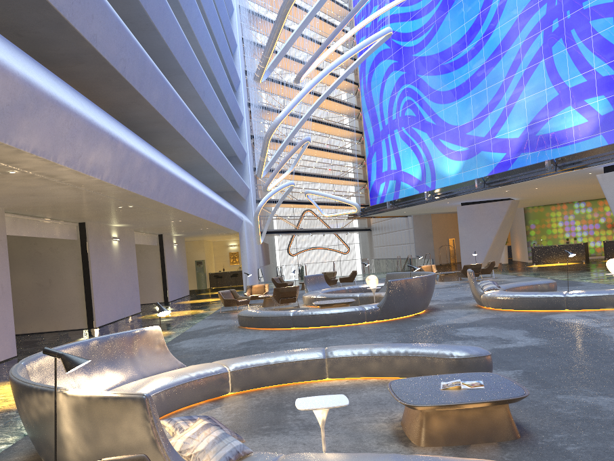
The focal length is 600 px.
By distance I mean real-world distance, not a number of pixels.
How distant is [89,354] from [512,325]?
332 inches

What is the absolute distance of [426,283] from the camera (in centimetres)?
1515

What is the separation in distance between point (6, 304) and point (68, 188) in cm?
376

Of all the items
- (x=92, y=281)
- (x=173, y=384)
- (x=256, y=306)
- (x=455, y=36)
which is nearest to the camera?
(x=173, y=384)

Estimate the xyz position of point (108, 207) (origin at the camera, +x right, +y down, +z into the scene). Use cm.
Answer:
(-520, -60, 1565)

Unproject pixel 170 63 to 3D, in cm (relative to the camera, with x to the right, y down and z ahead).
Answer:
(-499, -612, 2215)

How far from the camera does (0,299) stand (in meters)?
13.1

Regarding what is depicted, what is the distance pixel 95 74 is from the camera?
15.1 m

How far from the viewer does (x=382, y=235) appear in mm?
59374

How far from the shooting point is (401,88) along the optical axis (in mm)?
39461

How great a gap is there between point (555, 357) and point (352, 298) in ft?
29.3

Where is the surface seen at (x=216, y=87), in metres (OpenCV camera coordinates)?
(-5.17, -8.18, 34.68)

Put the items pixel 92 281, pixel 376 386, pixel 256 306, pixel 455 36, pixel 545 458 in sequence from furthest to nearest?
1. pixel 455 36
2. pixel 256 306
3. pixel 92 281
4. pixel 376 386
5. pixel 545 458

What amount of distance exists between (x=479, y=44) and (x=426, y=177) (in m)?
8.73

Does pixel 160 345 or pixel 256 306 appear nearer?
pixel 160 345

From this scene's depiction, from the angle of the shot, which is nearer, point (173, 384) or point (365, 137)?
point (173, 384)

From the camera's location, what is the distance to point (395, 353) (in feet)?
25.9

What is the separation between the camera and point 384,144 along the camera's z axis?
42269mm

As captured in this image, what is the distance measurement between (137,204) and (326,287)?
9548 millimetres

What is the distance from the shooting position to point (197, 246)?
4246cm

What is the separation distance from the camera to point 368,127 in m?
44.6

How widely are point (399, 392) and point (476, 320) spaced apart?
8115mm

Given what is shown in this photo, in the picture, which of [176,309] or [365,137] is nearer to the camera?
[176,309]
